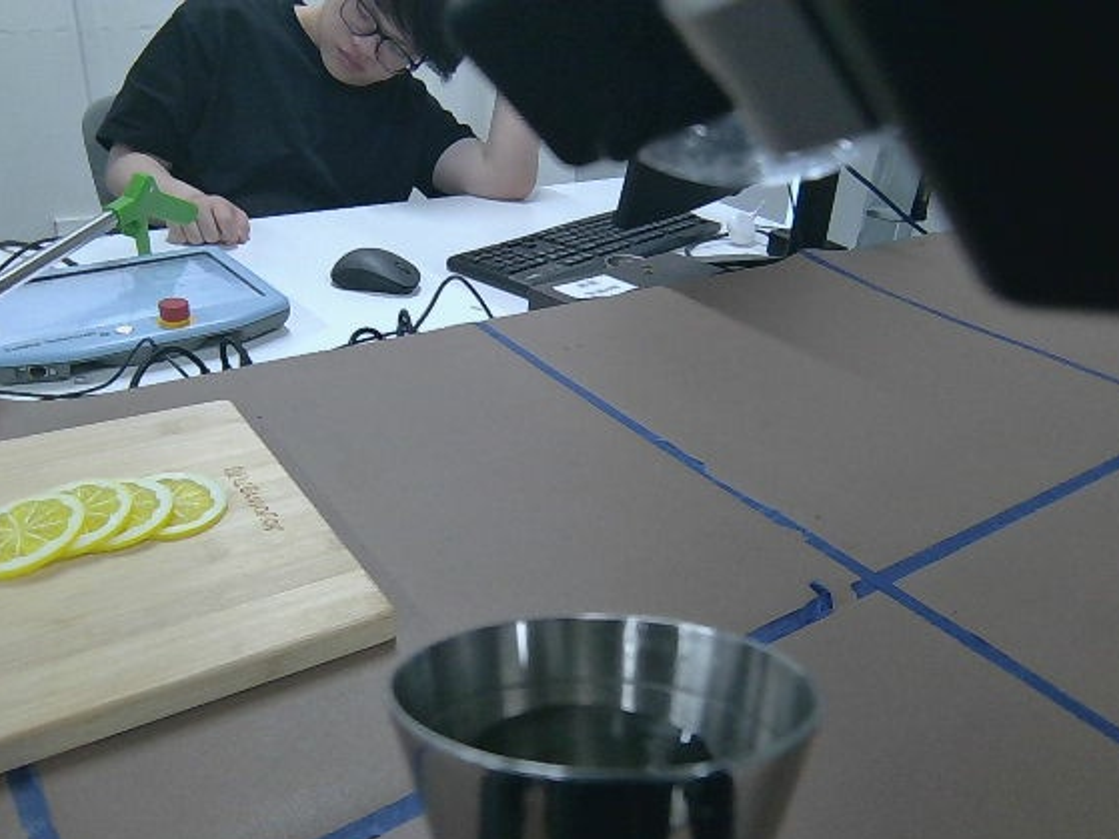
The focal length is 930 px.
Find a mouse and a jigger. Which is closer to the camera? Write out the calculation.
Mouse: at (369, 269), depth: about 109.0 cm
Jigger: at (653, 815), depth: about 9.0 cm
Compare the depths: 9.0 < 109.0
Closer to the camera: jigger
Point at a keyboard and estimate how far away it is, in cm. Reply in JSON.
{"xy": [563, 251], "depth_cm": 121.9}
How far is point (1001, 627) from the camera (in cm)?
46.2
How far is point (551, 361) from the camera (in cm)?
70.8
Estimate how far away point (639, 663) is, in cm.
14.0
